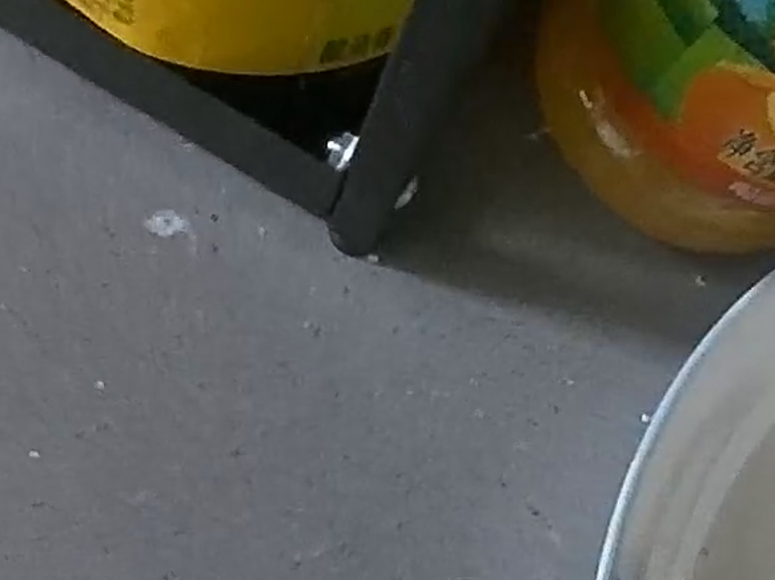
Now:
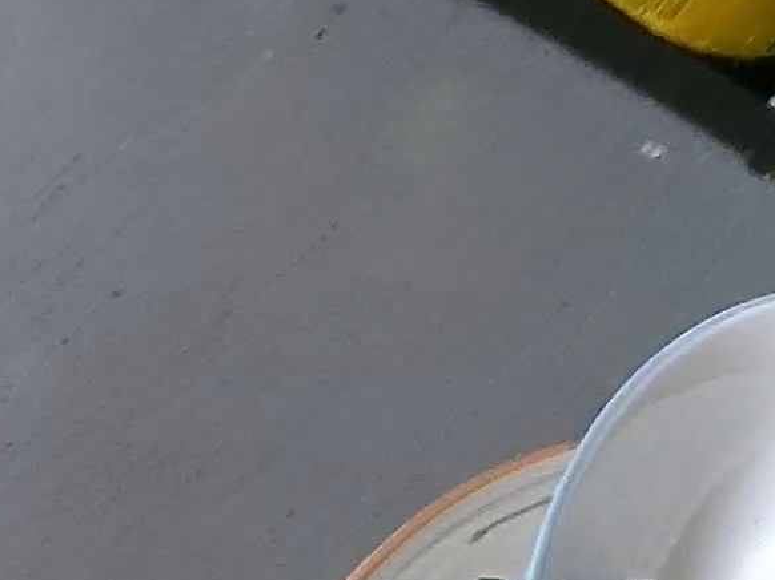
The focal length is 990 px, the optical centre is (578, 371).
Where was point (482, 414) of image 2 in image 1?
out of view
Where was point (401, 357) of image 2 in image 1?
out of view
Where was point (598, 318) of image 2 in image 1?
out of view
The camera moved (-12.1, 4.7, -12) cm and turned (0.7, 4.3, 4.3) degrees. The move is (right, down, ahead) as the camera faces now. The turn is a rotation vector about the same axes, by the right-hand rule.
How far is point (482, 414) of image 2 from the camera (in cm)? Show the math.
In image 1: out of view, so can't triangulate
Depth by eye ≈ 24.5 cm
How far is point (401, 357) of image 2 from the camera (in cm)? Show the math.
In image 1: out of view, so can't triangulate
Depth by eye ≈ 24.0 cm
